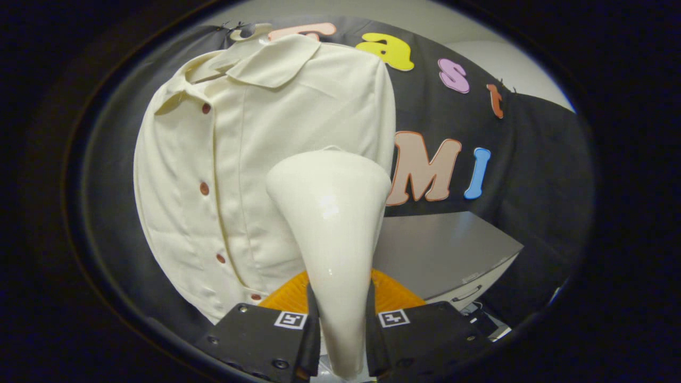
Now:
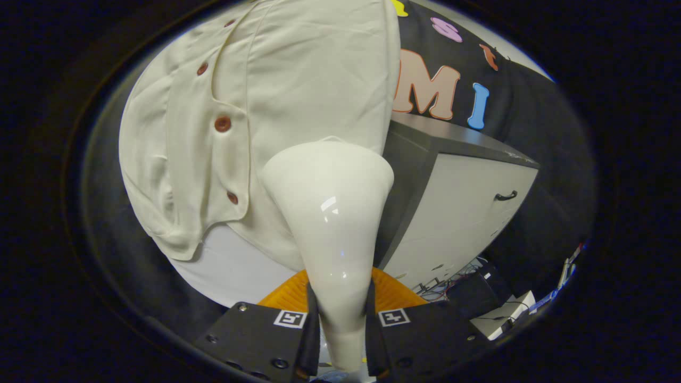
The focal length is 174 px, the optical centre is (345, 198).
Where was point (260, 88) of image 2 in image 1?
[274, 285]
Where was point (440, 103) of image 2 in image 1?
[437, 185]
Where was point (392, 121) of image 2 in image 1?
hidden
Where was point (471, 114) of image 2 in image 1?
[468, 185]
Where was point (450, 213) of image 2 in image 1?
hidden
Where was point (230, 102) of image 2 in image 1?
[256, 288]
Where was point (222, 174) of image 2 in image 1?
hidden
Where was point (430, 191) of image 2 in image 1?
hidden
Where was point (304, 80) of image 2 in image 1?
hidden
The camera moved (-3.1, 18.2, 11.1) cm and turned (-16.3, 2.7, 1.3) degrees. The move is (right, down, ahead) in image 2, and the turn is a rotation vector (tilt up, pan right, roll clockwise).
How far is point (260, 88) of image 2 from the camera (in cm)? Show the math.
Same point in image 1: (274, 285)
Lens distortion: too large to triangulate
Depth by eye ≈ 10.4 cm
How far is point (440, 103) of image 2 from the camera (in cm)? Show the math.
Same point in image 1: (437, 185)
Lens distortion: too large to triangulate
Depth by eye ≈ 51.2 cm
